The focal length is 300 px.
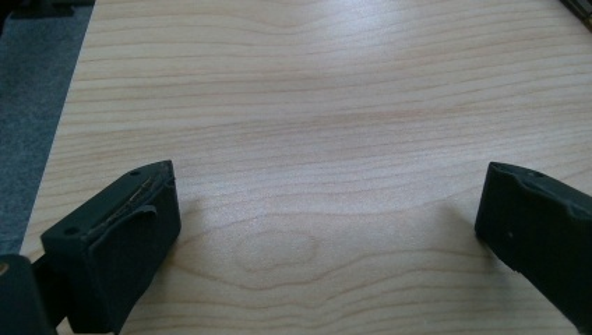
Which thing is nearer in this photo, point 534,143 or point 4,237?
point 534,143

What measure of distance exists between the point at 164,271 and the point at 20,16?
4.562ft

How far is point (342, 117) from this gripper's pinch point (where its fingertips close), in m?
0.02

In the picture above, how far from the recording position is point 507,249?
7.5cm

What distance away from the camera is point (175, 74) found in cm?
12.2

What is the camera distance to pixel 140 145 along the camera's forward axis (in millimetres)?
109

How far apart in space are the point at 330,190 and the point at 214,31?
87 millimetres

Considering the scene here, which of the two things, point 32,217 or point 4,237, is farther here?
point 4,237

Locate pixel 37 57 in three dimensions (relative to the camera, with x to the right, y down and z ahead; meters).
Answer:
(-0.809, -0.343, 0.939)

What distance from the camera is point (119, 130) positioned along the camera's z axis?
11.2cm

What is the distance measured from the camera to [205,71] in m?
0.12

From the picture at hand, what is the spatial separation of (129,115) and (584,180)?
0.16m

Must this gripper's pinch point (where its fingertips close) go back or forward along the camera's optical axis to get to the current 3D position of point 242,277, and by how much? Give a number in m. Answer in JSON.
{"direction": "back", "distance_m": 0.022}

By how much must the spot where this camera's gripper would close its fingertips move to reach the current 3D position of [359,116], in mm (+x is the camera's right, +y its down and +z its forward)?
(14, -21, 1)

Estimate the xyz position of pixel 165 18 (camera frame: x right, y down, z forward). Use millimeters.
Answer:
(-59, -67, 135)

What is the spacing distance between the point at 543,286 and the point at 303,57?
0.347ft

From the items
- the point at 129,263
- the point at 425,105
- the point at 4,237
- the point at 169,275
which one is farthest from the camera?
the point at 4,237

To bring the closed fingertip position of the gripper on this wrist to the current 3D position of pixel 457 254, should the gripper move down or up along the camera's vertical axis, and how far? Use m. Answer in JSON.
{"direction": "down", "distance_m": 0.025}

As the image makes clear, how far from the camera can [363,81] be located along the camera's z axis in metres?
0.12

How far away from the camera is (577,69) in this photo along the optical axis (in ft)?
0.40

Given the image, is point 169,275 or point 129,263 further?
point 169,275

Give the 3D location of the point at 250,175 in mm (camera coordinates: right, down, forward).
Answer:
(-16, 3, 104)

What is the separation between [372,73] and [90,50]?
0.391ft

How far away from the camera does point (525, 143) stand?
0.11 meters

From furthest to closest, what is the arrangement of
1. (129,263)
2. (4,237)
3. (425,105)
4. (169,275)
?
1. (4,237)
2. (425,105)
3. (169,275)
4. (129,263)

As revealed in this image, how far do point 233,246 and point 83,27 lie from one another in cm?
122.9

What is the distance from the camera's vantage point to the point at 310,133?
0.11m
